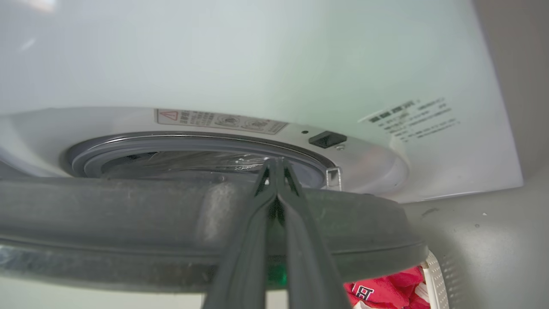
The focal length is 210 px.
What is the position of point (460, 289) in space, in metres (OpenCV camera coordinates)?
(0.402, 0.298, 0.425)

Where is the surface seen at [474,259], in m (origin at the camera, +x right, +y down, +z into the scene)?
(0.424, 0.230, 0.420)

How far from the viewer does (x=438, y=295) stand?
1.140 ft

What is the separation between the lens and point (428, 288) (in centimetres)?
34.9

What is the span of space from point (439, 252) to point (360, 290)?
20.4 cm

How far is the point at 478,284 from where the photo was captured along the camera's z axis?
406 mm

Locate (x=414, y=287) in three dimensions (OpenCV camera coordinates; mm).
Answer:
(295, 285, 424)

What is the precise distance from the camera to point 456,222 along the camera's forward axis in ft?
1.503

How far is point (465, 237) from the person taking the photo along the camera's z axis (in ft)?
1.449

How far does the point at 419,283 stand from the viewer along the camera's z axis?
42.7cm

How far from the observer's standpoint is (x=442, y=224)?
47.7 cm

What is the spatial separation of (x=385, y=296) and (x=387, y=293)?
14mm

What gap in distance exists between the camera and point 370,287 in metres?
0.438

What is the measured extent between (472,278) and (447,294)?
2.45 inches

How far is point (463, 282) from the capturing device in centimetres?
42.4
